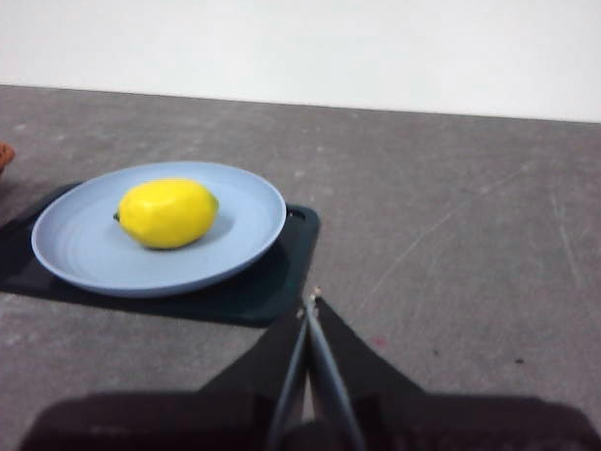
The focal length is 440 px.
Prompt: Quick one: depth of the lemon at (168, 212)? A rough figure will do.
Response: 13 inches

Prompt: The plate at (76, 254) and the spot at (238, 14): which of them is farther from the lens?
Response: The spot at (238, 14)

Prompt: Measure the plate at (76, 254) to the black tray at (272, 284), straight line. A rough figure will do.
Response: 6 inches

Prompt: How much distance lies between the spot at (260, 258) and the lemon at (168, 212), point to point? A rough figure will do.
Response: 3 inches

